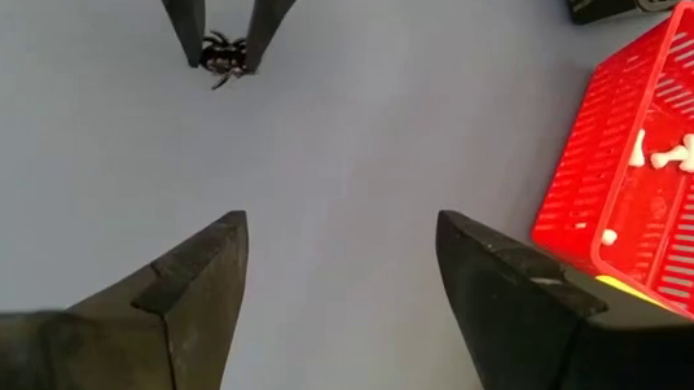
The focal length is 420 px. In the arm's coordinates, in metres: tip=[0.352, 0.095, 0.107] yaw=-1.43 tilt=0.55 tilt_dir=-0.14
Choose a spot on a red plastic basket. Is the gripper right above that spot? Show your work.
Red plastic basket: at (677, 78)
Spot straight below the gripper: (290, 232)
Error right in the image ≈ 0.233 m
Error up in the image ≈ 0.092 m
Image right, in the arm's axes = (cos(yaw), sin(yaw)) = (cos(-1.43), sin(-1.43)) = (0.140, -0.990)
Image up, in the arm's axes = (-sin(yaw), cos(yaw)) = (0.990, 0.140)
Move = error right × image right + error up × image up = 0.233 × (0.140, -0.990) + 0.092 × (0.990, 0.140) = (0.124, -0.218) m
Goal = tip + move = (0.352, 0.095) + (0.124, -0.218) = (0.476, -0.123) m
Distance to move = √(0.124² + (-0.218)²) = 0.251 m
Lined up (within 0.02 m)? 0.251 ≥ 0.02, so no
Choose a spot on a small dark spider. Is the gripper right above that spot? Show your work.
Small dark spider: at (223, 53)
Spot straight below the gripper: (290, 232)
Error right in the image ≈ -0.036 m
Error up in the image ≈ 0.079 m
Image right, in the arm's axes = (cos(yaw), sin(yaw)) = (cos(-1.43), sin(-1.43)) = (0.140, -0.990)
Image up, in the arm's axes = (-sin(yaw), cos(yaw)) = (0.990, 0.140)
Move = error right × image right + error up × image up = -0.036 × (0.140, -0.990) + 0.079 × (0.990, 0.140) = (0.073, 0.047) m
Goal = tip + move = (0.352, 0.095) + (0.073, 0.047) = (0.425, 0.142) m
Distance to move = √(0.073² + 0.047²) = 0.087 m
Lined up (within 0.02 m)? 0.087 ≥ 0.02, so no
